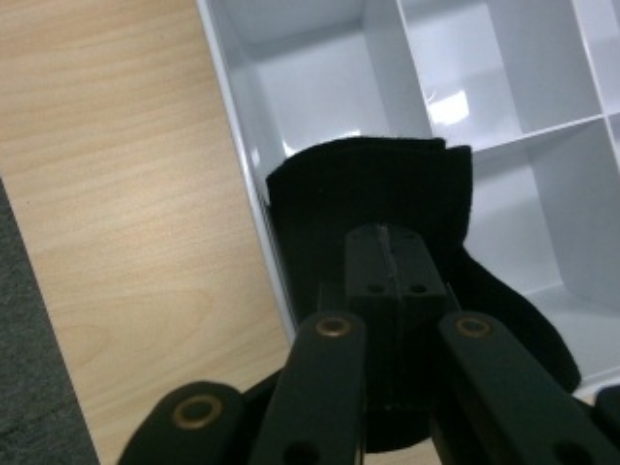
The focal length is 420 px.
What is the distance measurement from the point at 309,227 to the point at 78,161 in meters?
0.133

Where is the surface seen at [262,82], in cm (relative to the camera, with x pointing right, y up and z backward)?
(-2.1, 6.8, -19.3)

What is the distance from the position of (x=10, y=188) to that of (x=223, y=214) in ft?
0.306

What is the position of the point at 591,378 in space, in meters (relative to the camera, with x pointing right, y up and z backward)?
(0.086, -0.045, -0.122)

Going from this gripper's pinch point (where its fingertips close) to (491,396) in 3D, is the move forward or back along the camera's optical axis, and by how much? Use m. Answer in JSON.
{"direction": "back", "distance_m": 0.060}

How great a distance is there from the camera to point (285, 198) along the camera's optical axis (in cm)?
12.3

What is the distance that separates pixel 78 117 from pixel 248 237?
9.2 cm

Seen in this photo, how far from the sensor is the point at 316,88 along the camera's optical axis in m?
0.194

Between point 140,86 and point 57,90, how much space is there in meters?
0.036

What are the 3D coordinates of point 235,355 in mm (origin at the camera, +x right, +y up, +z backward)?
(-34, -56, -196)

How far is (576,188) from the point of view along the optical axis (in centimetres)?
16.5

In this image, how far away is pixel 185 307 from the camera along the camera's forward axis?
0.641 ft

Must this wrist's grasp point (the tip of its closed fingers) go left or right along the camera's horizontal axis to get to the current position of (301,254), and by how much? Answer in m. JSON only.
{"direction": "left", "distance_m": 0.020}

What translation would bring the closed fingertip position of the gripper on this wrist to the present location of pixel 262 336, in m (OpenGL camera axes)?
(-0.039, -0.040, -0.083)

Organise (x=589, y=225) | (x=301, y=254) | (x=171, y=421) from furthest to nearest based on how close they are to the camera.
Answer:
(x=589, y=225), (x=301, y=254), (x=171, y=421)

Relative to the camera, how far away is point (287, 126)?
0.194 meters

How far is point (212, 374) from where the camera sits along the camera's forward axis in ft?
0.642

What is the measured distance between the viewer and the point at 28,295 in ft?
2.803

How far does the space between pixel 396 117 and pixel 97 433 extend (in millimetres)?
194

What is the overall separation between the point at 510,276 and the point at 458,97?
0.089 meters

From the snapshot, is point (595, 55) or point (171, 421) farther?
point (595, 55)

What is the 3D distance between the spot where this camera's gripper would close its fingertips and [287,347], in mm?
99

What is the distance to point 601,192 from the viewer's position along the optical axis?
15.1cm

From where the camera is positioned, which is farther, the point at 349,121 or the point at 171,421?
the point at 349,121

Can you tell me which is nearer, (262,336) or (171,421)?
(171,421)

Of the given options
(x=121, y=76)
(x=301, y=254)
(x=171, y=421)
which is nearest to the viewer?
(x=171, y=421)

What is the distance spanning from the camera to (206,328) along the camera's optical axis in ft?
0.641
